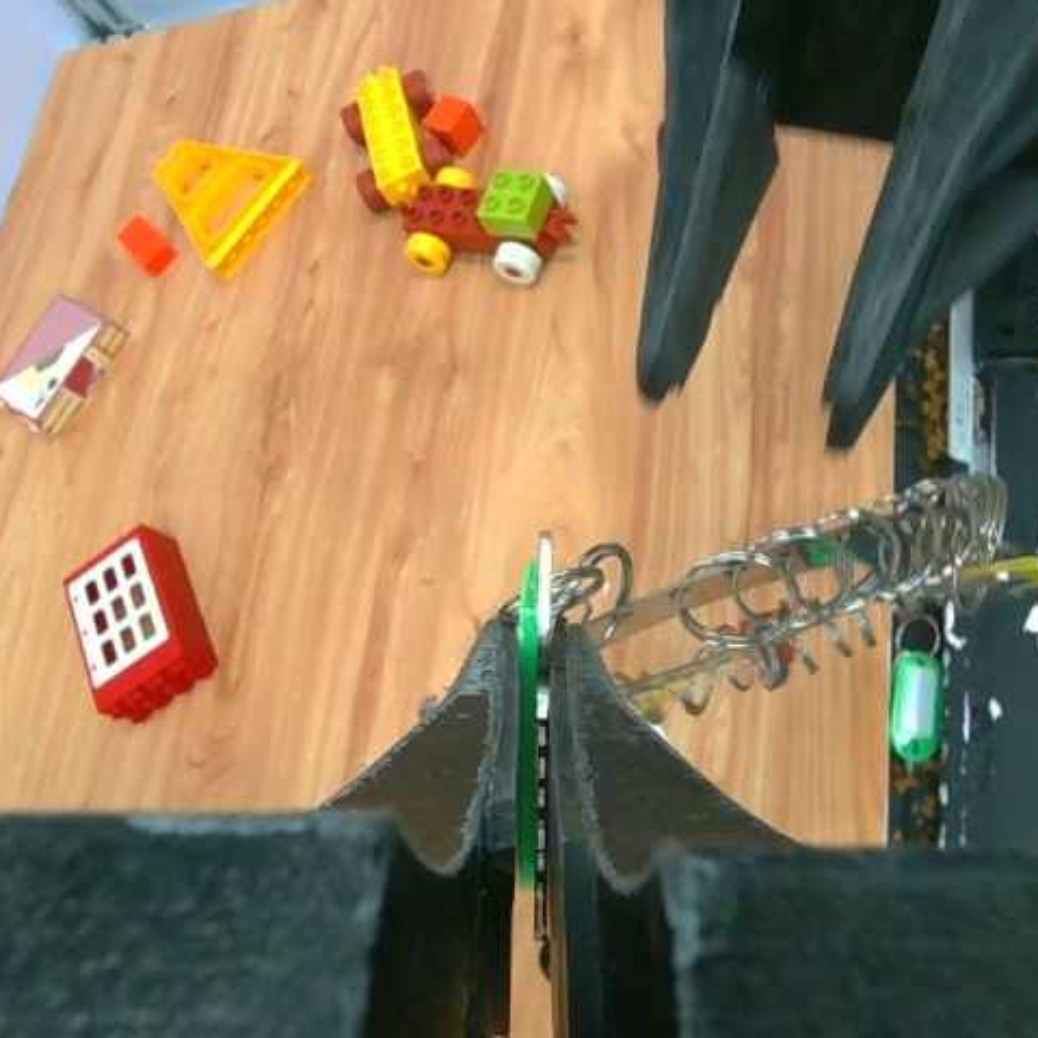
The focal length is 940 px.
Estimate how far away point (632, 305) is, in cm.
52.9
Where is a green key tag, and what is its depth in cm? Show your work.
Position in the image: (915, 714)
Endpoints: (915, 649), (915, 762)
Span in the image = 762 - 649 = 113 px
True span ≈ 5.0 cm
Distance = focal length · true span / span in the image = 940 · 5.0 / 113 = 41.6 cm
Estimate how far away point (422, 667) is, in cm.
49.8
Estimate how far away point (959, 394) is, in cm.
45.2
